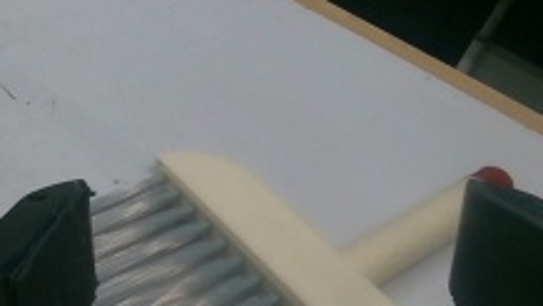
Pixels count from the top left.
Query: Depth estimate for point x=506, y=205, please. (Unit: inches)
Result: Its depth is about 3.5 in.
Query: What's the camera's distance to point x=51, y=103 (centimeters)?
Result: It's roughly 25.7 cm from the lens.
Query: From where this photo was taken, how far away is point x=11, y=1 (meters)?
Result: It's 0.325 m away.
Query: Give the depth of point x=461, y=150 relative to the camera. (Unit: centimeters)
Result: That's 35.4 cm.
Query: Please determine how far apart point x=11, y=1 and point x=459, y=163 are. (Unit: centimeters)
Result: Estimated: 29.0 cm.
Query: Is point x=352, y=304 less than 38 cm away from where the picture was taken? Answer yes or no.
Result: Yes.
